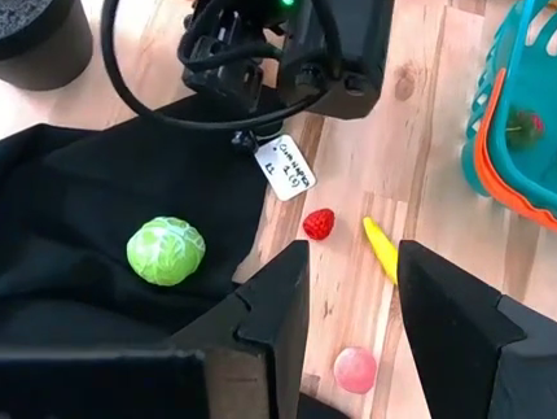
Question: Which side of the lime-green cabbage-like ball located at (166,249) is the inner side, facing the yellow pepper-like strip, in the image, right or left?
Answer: Right

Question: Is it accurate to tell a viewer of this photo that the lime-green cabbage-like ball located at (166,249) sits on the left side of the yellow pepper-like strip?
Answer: Yes

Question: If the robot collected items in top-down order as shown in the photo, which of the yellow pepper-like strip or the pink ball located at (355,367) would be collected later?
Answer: The pink ball

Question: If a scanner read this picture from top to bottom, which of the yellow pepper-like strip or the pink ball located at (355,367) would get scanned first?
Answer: The yellow pepper-like strip

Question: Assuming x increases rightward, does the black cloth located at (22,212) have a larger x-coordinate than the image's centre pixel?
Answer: No

